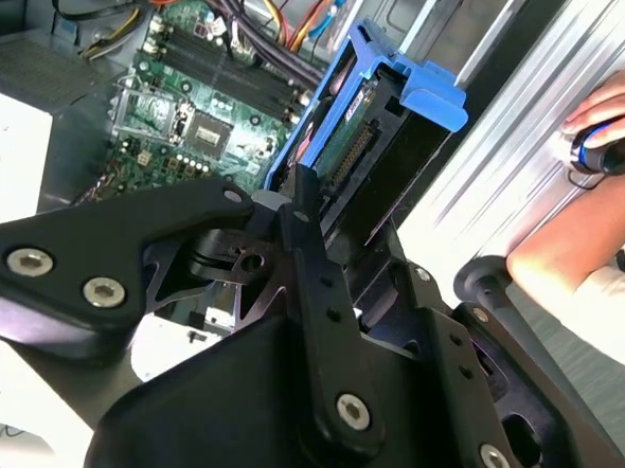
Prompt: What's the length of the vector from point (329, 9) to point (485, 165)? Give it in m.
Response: 0.263

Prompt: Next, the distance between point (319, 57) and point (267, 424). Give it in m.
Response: 0.361

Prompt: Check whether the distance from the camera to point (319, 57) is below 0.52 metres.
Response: Yes

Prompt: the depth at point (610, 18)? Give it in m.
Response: 0.405

